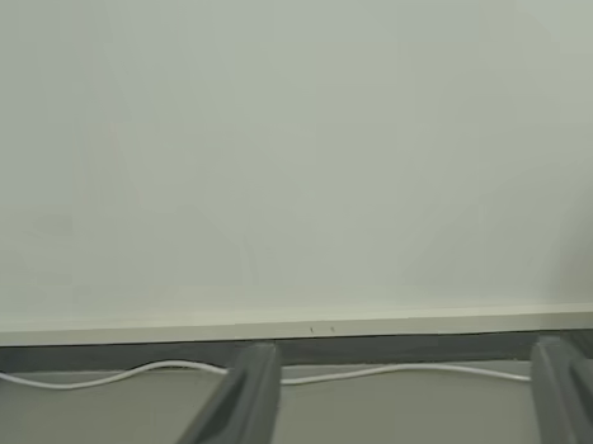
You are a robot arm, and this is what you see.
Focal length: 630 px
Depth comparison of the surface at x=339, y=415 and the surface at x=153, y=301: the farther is the surface at x=153, y=301.
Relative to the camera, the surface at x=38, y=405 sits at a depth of 0.807 m.
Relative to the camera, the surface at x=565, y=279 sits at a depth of 0.609 m.
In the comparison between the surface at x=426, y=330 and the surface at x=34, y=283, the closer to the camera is the surface at x=426, y=330.
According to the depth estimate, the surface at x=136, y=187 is 0.678 m from the camera.
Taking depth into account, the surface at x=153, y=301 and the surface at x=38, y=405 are 0.205 m apart.
